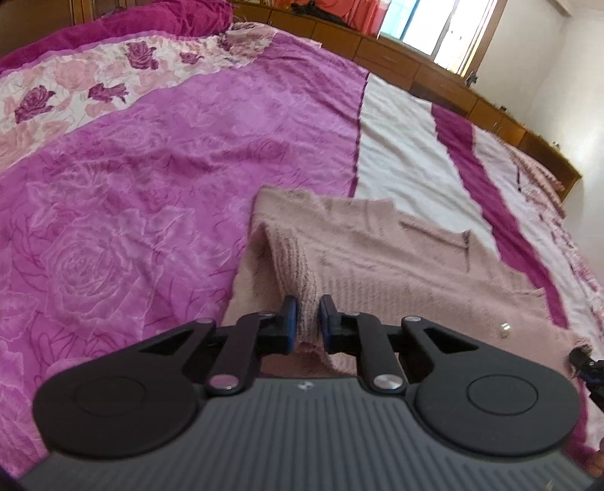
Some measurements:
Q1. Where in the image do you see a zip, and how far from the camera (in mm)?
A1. I can't answer that: there isn't a zip in the photo.

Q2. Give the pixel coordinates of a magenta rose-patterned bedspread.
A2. 132,196

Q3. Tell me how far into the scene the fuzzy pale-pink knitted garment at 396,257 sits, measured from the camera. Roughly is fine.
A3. The fuzzy pale-pink knitted garment at 396,257 sits about 304mm away.

